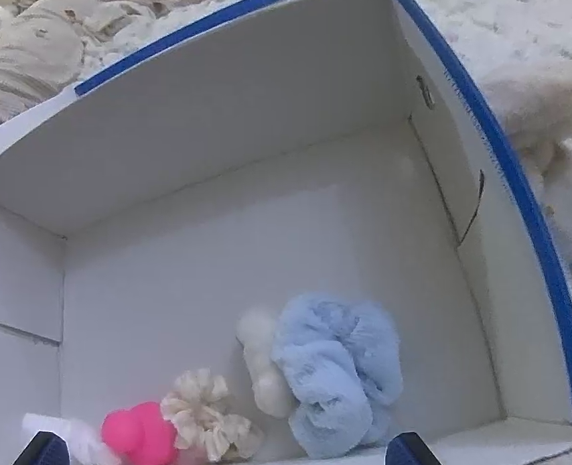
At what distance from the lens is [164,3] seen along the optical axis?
1078 mm

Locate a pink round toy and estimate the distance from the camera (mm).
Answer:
(143, 436), 221 mm

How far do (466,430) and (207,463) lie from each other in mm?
154

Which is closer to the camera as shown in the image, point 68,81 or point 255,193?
point 255,193

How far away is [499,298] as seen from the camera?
183 mm

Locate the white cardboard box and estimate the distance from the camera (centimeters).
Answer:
(207,181), 32.6 centimeters

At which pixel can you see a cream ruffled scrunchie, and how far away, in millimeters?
(207, 413), 220 millimeters

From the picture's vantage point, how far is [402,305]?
9.38 inches

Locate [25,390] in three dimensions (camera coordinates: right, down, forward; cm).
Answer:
(-19.8, 11.3, 25.0)

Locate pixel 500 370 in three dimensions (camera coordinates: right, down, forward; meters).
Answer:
(0.122, 0.068, 0.198)

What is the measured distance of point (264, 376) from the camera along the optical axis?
0.204 m

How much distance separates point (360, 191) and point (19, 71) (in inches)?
27.19

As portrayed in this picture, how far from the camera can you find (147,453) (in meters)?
0.219

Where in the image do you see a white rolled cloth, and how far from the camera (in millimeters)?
(83,441), 235 millimeters

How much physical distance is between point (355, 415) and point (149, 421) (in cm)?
13.4

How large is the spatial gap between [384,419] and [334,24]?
0.221m

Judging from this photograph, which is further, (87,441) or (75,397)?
(75,397)

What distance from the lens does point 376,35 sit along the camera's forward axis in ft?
0.746

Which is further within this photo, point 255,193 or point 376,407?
point 255,193

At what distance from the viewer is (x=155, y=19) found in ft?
3.345

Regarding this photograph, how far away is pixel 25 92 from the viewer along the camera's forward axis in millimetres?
604

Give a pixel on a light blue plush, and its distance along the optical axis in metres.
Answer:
(337, 372), 0.186 metres
